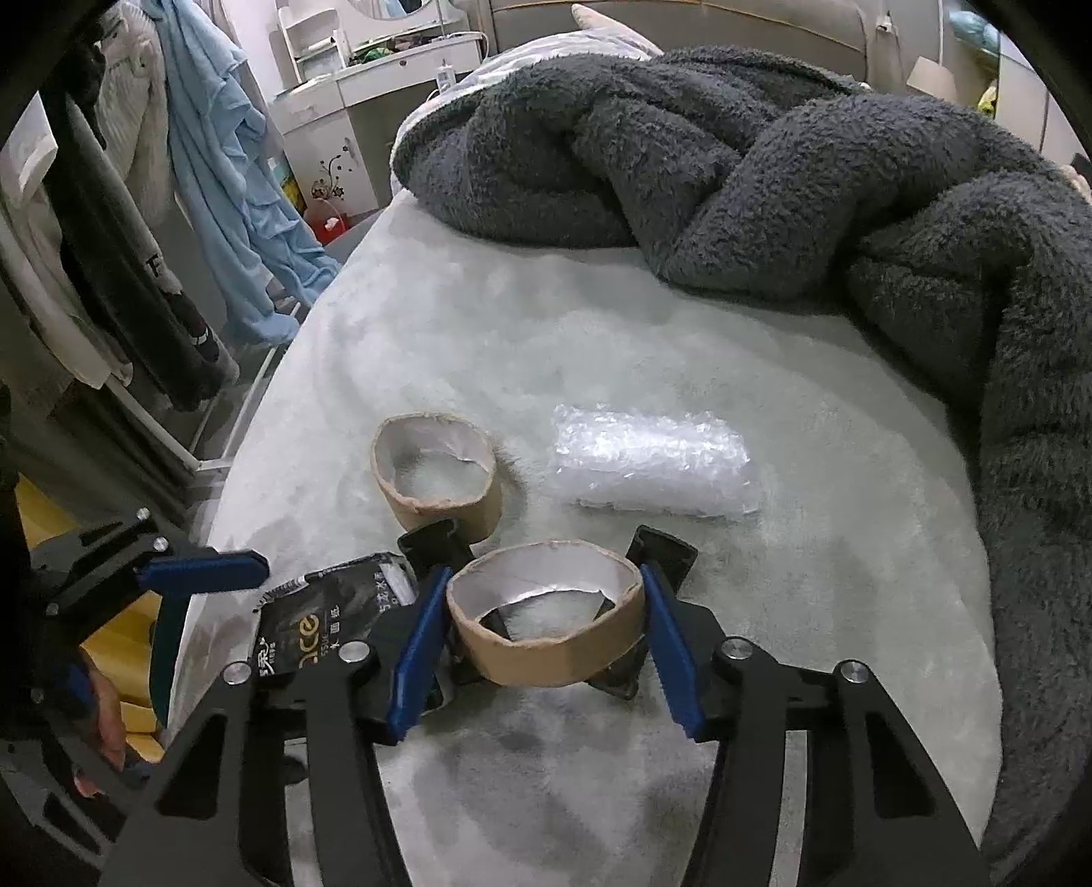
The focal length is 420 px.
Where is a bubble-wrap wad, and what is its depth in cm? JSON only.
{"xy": [652, 471], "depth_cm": 12.2}
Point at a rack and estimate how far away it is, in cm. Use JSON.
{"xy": [214, 465], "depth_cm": 70.2}
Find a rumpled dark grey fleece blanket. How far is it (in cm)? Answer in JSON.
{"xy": [785, 192], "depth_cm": 14.2}
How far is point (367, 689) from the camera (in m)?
0.07
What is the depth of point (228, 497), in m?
0.19
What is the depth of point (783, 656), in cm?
10.9
